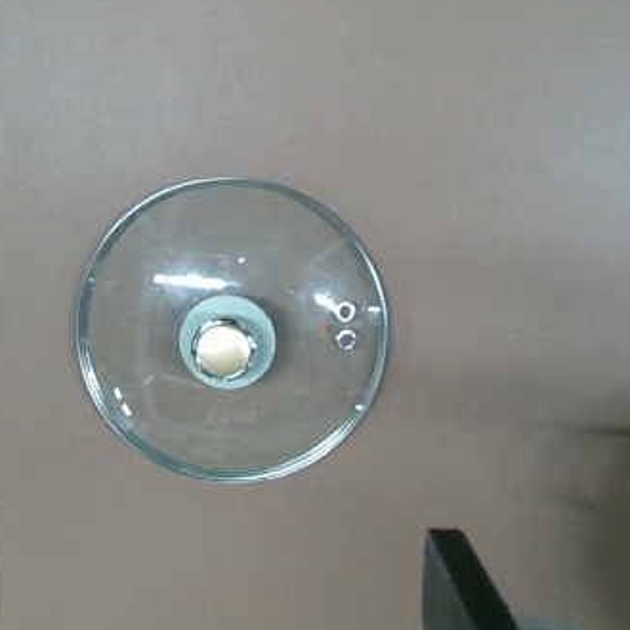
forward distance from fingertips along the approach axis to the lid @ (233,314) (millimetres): 378
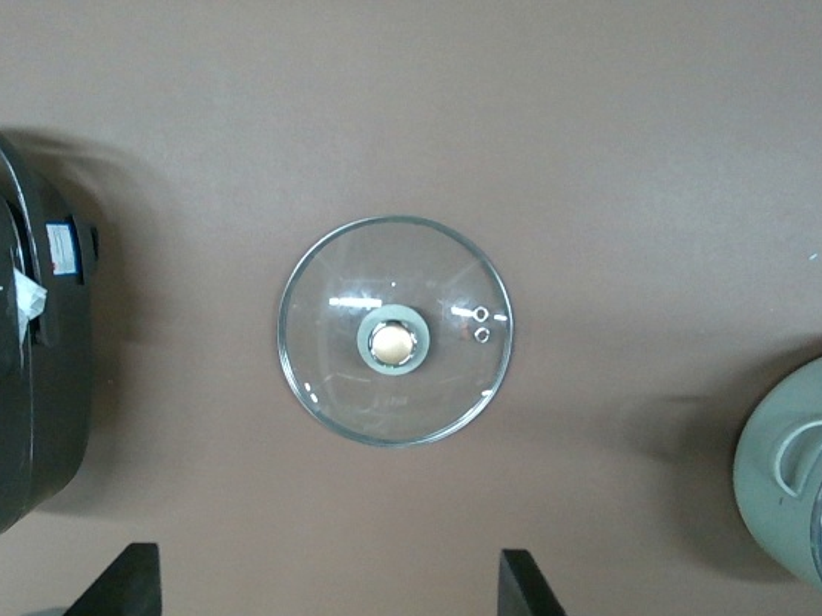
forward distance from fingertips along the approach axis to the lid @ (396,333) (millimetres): 392
